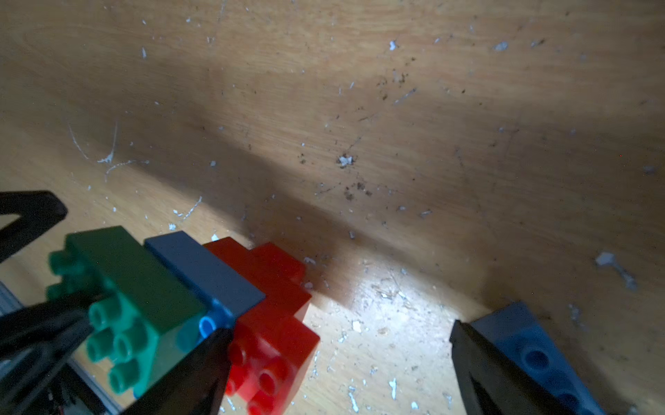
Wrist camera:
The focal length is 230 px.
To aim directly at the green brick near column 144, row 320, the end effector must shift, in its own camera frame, up.
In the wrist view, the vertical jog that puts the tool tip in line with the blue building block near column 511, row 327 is 0.2 inches up.
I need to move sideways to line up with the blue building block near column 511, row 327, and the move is 2.8 inches to the right.
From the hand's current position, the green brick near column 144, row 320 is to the left.
